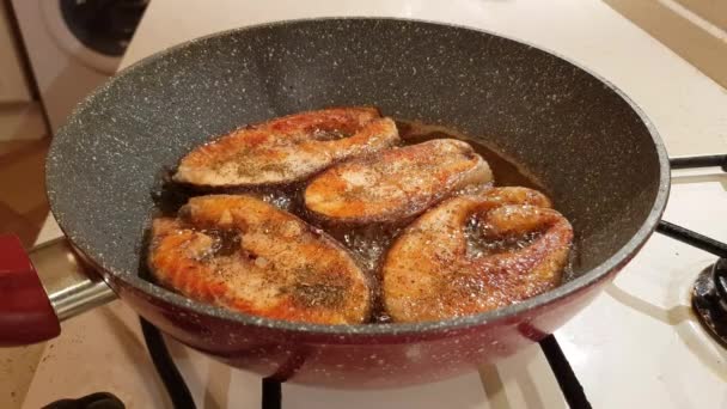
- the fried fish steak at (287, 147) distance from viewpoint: 53.6cm
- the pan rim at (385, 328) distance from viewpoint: 36.9cm
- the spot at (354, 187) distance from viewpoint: 50.9cm
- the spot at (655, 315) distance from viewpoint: 50.0cm
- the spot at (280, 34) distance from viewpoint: 56.8cm
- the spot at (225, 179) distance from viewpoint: 51.4cm
